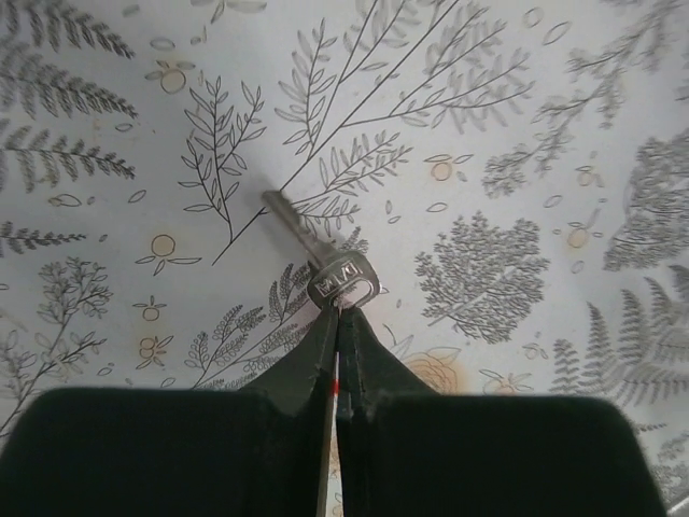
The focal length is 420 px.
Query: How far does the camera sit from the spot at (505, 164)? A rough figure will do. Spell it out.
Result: Sixteen centimetres.
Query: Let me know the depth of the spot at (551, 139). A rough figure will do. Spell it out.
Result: Seventeen centimetres.
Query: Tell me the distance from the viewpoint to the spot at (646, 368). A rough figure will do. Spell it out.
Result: Twenty-one centimetres.
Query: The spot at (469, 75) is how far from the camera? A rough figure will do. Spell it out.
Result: Fifteen centimetres.
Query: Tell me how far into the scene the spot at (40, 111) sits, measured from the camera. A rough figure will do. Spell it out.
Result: Thirteen centimetres.
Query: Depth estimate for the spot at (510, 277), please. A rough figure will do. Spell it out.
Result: Eighteen centimetres.
